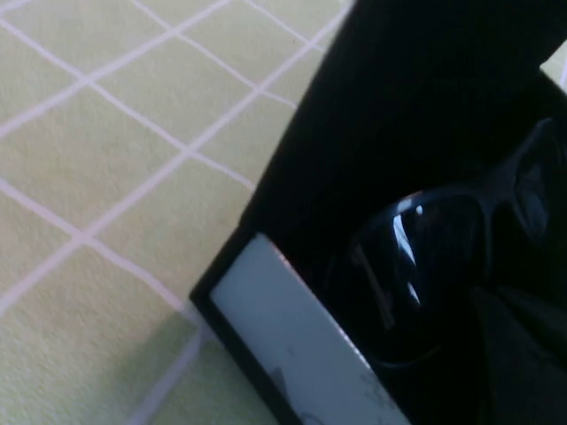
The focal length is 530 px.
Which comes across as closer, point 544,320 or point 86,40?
point 544,320

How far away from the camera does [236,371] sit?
132mm

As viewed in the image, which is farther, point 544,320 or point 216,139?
point 216,139

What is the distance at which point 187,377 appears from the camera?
0.127 meters

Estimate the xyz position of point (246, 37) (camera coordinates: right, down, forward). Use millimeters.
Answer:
(-14, -74, 219)

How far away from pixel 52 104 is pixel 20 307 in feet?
0.223

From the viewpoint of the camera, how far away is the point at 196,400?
125 millimetres

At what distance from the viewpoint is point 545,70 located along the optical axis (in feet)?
0.981

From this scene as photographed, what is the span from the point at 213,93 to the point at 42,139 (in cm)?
6.2

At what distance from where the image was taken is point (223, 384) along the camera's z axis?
5.08 inches

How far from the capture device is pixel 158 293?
0.446 feet

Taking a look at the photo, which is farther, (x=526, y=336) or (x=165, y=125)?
(x=165, y=125)

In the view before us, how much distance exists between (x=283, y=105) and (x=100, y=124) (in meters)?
0.069

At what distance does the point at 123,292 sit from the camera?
0.133 metres

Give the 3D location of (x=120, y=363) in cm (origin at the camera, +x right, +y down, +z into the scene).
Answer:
(-3.6, 3.3, 12.3)

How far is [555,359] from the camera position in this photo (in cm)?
8.8

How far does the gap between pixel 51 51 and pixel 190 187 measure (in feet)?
0.217

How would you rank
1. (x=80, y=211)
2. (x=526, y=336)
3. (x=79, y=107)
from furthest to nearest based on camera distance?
(x=79, y=107) → (x=80, y=211) → (x=526, y=336)

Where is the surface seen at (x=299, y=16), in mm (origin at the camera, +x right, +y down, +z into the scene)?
(8, -92, 243)

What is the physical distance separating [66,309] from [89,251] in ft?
0.055

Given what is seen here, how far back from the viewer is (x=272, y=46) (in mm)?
221

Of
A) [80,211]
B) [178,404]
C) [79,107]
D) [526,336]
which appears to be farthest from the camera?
[79,107]

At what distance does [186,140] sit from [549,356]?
122 mm
